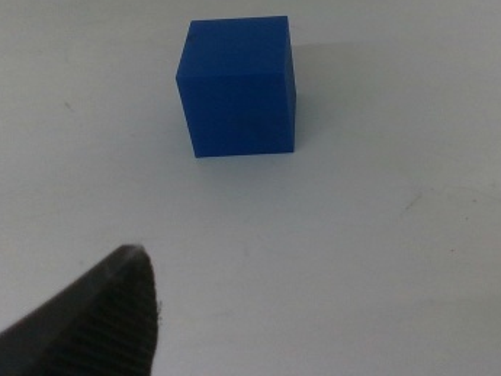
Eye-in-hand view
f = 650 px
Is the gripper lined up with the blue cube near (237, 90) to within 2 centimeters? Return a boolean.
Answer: False
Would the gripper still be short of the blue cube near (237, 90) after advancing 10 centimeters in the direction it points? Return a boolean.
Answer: True
